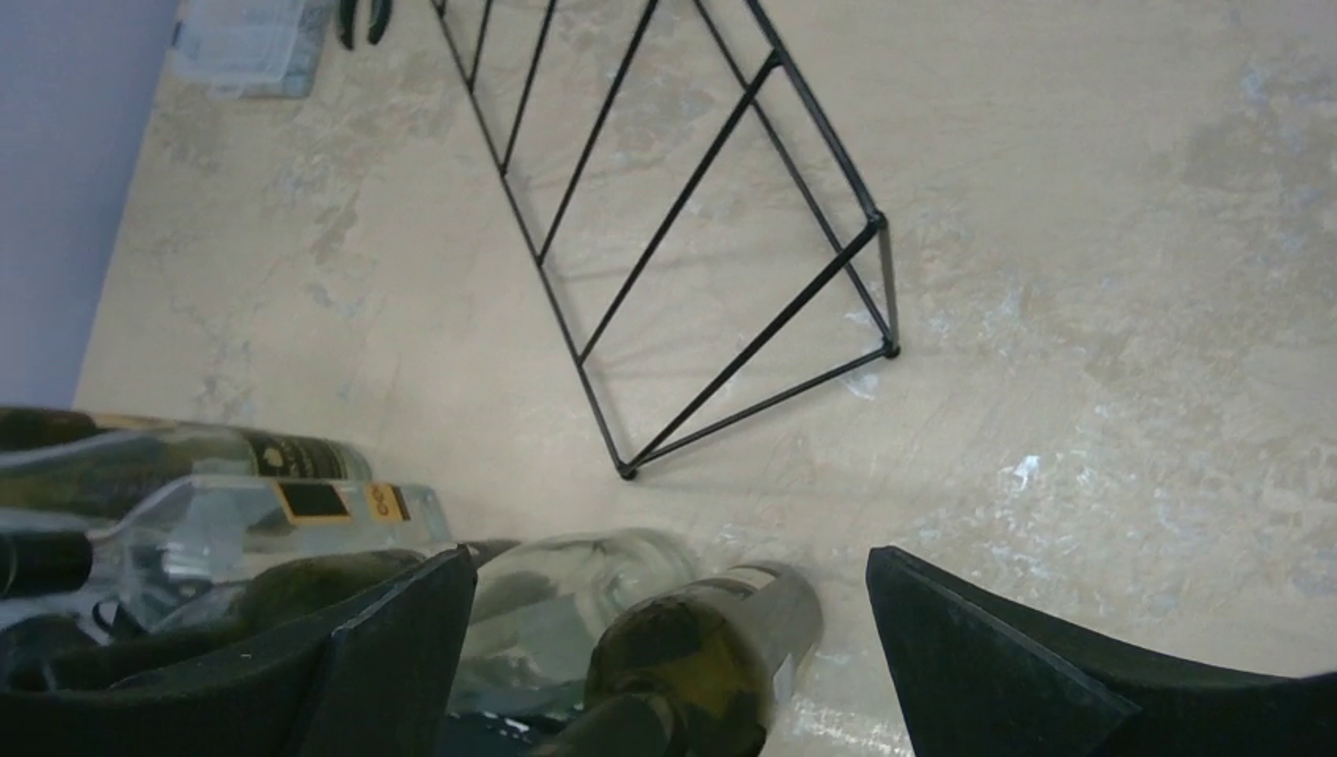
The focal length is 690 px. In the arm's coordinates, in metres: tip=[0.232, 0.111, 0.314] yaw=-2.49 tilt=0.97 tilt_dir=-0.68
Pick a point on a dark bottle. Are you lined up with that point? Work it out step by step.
Dark bottle: pixel (699, 658)
Where the gripper would land if lowered straight down: (830, 533)
Error right in the image ~ -0.027 m
Error up in the image ~ -0.042 m
Image right, in the arm's axes = (cos(yaw), sin(yaw)) = (cos(-2.49), sin(-2.49)) = (-0.795, -0.606)
Image up, in the arm's axes = (-sin(yaw), cos(yaw)) = (0.606, -0.795)
Move = error right * image right + error up * image up = -0.027 * (-0.795, -0.606) + (-0.042) * (0.606, -0.795) = (-0.004, 0.050) m
New position = tip + move = (0.232, 0.111) + (-0.004, 0.050) = (0.228, 0.161) m
Length of the move = sqrt((-0.004)**2 + 0.050**2) = 0.050 m
Lined up (within 0.02 m)? 0.050 >= 0.02, so no
